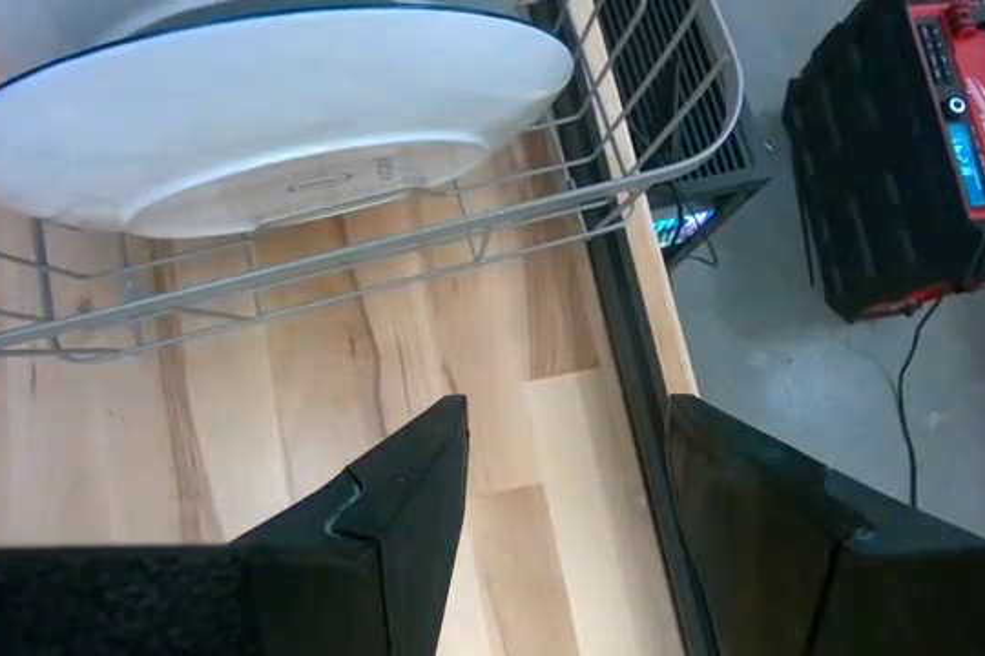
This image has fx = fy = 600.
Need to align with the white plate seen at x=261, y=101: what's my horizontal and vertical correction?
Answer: Left by 3.2 inches / up by 2.2 inches.
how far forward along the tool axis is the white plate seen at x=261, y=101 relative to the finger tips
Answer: 2.7 inches.
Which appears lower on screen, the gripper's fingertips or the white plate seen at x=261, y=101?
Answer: The gripper's fingertips.
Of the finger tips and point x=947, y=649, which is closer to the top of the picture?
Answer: The finger tips.
